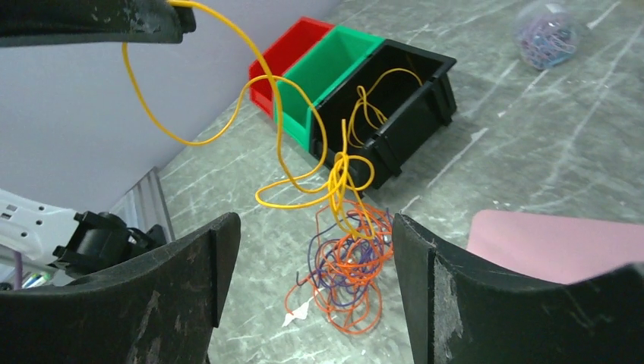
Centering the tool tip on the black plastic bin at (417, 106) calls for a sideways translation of 10.4 cm to the right.
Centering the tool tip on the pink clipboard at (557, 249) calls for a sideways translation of 20.3 cm to the right.
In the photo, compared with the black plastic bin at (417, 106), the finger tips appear lower.
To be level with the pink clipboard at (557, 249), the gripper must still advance 5.4 cm.
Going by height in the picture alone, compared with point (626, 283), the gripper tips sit higher.
